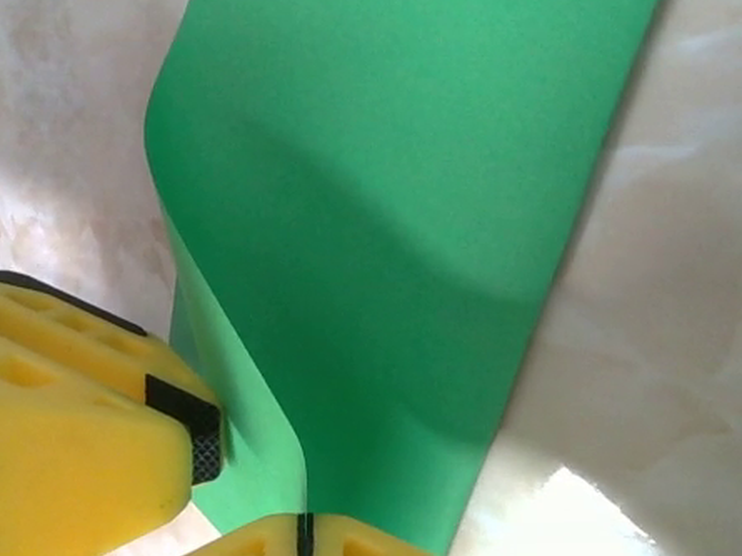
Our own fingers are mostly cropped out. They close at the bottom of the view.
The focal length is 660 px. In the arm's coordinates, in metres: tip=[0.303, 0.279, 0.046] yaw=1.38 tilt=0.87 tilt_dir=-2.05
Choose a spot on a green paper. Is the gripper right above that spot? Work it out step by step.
Green paper: at (391, 82)
Going straight down, the gripper lands at: (448, 475)
Gap right in the picture ≈ -0.015 m
Gap up in the picture ≈ 0.066 m
Picture right, in the arm's axes = (cos(yaw), sin(yaw)) = (cos(1.38), sin(1.38)) = (0.190, 0.982)
Picture up, in the arm's axes = (-sin(yaw), cos(yaw)) = (-0.982, 0.190)
Move = gap right × picture right + gap up × picture up = -0.015 × (0.190, 0.982) + 0.066 × (-0.982, 0.190) = (-0.068, -0.002) m
New position = tip + move = (0.303, 0.279) + (-0.068, -0.002) = (0.235, 0.277) m
Distance to move = √((-0.068)² + (-0.002)²) = 0.068 m
Lined up (within 0.02 m)? 0.068 ≥ 0.02, so no
